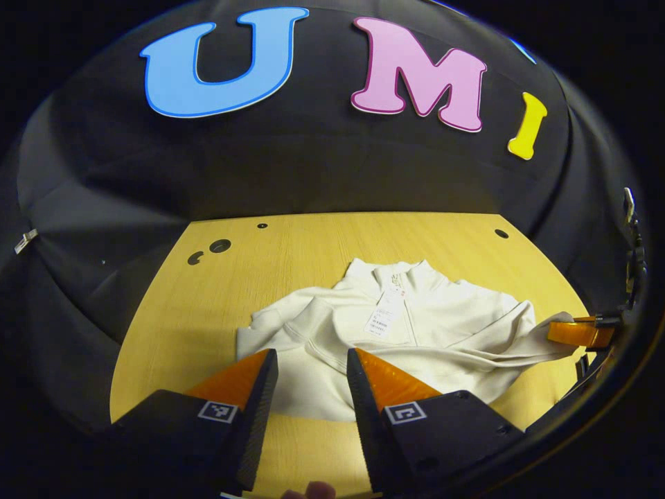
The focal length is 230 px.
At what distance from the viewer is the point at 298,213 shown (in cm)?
60.8

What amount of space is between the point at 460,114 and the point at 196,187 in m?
0.591

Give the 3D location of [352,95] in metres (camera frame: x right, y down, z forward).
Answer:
(0.039, -0.281, 0.276)

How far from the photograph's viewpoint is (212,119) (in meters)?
0.273

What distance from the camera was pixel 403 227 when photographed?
57.6cm

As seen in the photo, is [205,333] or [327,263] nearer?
[205,333]

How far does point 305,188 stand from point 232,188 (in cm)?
16.9

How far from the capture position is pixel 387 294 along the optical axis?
379 mm

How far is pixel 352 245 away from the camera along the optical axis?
19.85 inches

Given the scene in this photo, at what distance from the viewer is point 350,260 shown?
18.22 inches

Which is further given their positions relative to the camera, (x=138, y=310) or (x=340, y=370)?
(x=138, y=310)

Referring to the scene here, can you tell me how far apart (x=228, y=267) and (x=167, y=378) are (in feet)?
0.941

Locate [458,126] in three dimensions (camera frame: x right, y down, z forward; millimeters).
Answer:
(262, -282, 330)

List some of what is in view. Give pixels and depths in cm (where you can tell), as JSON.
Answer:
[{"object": "sleeve", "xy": [509, 357]}, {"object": "cream garment", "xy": [439, 326], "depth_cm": 32.9}, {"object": "wooden table", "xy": [190, 305], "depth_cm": 33.8}, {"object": "paper tag", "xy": [384, 316], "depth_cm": 34.0}]

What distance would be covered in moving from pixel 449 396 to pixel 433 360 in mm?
238

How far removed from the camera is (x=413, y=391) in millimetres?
83

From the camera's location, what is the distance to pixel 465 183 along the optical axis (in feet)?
1.660

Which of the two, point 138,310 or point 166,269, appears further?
point 166,269
